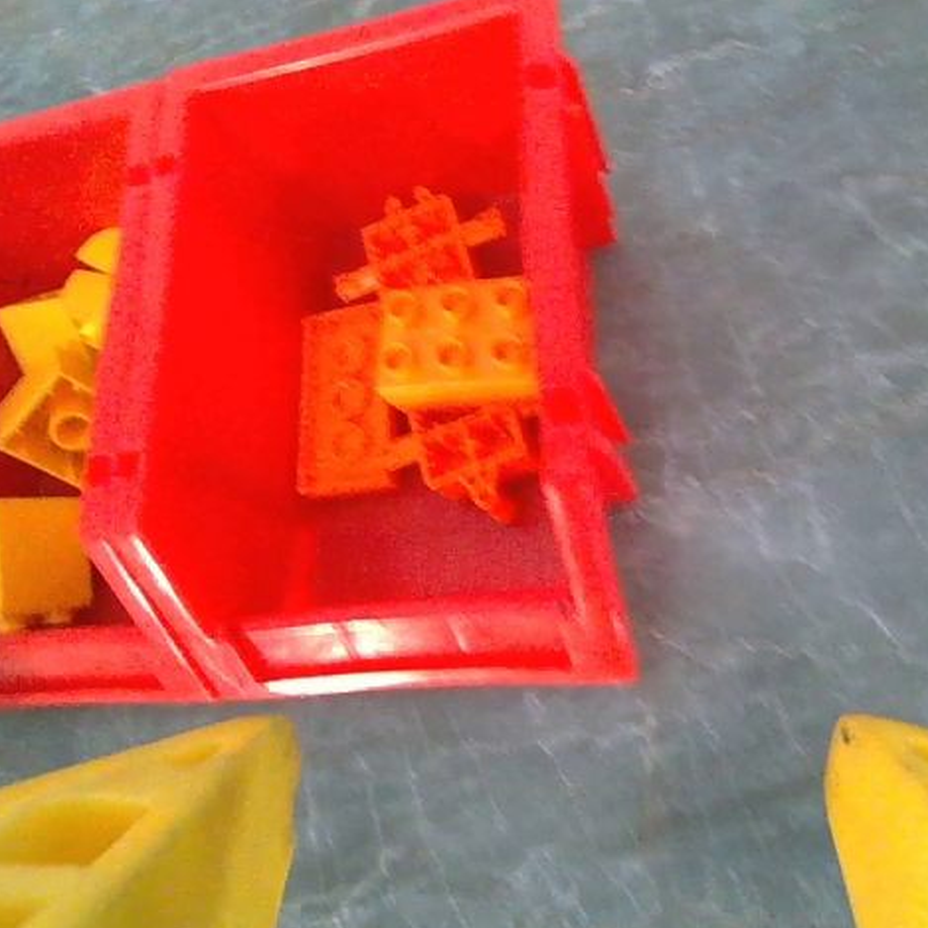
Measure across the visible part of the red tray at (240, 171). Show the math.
Actual span ≈ 18.3 cm
Edges: (253, 52), (282, 694)
Apparent span = sqrt((282 - 253)^2 + (694 - 52)^2) = 643 px
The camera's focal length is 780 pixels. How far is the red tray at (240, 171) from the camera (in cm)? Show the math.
Depth = focal length * actual span / apparent span = 780 * 18.3 / 643 = 22.2 cm
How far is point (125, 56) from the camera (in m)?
0.358
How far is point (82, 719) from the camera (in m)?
0.268
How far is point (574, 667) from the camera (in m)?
0.195
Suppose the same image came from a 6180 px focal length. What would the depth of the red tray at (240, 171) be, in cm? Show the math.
Depth = focal length * actual span / apparent span = 6180 * 18.3 / 643 = 175.9 cm
